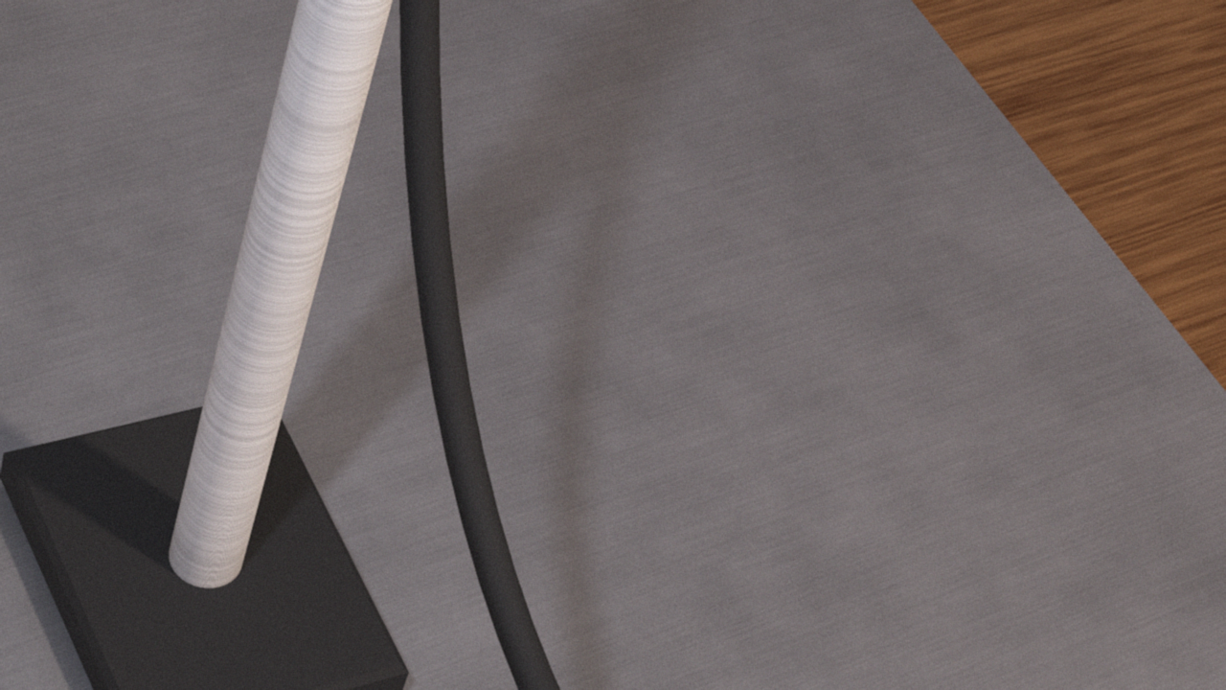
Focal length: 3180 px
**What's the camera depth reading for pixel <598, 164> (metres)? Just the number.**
0.996

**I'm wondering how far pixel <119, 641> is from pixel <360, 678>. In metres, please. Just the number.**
0.064

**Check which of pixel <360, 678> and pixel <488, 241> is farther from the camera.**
pixel <488, 241>

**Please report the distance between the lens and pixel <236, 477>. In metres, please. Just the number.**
0.805

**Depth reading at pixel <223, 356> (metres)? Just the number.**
0.775

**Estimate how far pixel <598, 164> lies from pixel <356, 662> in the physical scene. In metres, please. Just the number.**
0.220

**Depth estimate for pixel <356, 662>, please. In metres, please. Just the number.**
0.838

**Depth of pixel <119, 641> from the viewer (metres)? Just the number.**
0.824

